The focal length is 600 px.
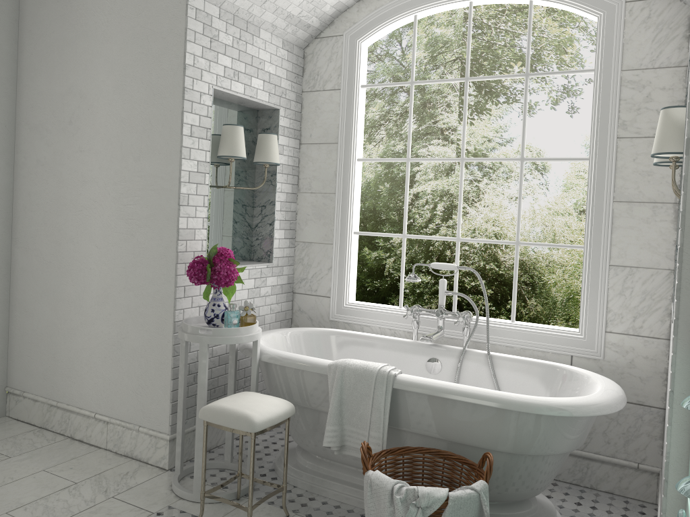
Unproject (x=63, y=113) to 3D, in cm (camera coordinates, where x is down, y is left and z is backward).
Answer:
(-78, 183, -389)

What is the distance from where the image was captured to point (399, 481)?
231 centimetres

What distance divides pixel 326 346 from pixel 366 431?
1.10 metres

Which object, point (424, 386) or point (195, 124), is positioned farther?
point (195, 124)

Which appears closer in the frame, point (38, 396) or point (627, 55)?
point (627, 55)

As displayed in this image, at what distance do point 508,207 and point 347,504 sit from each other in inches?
251

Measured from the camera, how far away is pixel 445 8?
3.97 meters

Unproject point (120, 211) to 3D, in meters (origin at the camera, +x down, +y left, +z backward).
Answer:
(-0.13, 1.37, -3.64)

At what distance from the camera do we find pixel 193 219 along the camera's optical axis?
138 inches

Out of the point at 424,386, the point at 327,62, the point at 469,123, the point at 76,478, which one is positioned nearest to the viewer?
the point at 424,386

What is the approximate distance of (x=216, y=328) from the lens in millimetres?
3089

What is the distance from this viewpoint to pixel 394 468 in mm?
2692

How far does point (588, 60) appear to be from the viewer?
824 centimetres

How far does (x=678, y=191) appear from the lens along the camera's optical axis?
2571 millimetres

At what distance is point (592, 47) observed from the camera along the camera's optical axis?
8.21 meters

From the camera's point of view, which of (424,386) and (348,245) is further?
(348,245)

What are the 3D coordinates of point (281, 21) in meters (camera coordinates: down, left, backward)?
(-1.43, 0.42, -4.02)

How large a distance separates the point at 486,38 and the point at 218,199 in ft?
20.9

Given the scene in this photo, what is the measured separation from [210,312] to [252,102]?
4.95ft

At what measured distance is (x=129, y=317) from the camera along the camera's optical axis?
11.8 feet

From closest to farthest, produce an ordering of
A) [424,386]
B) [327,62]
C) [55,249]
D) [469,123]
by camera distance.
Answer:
[424,386], [55,249], [327,62], [469,123]

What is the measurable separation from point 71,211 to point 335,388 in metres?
2.14

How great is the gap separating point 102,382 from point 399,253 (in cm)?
638
